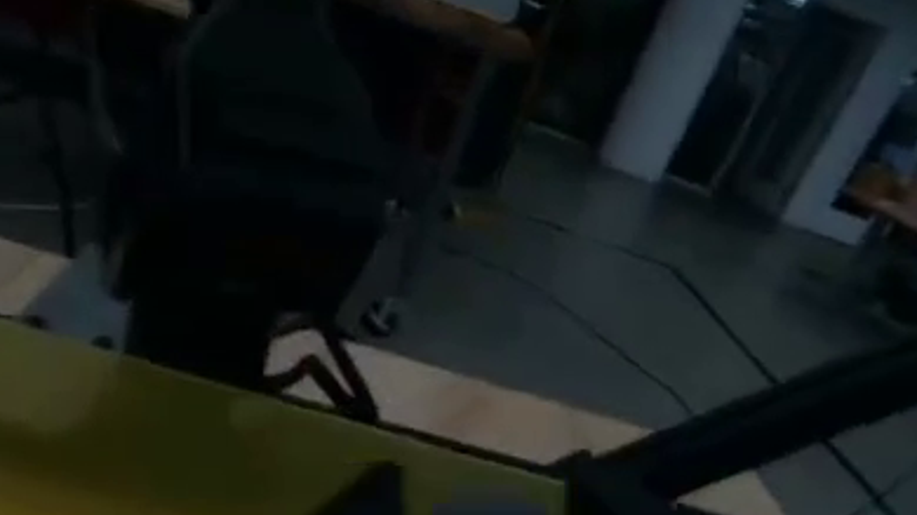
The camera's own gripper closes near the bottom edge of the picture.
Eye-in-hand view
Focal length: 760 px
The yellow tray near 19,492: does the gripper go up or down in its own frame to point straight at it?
Down
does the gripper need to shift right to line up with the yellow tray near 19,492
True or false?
False
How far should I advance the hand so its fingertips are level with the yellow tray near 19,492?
14 cm
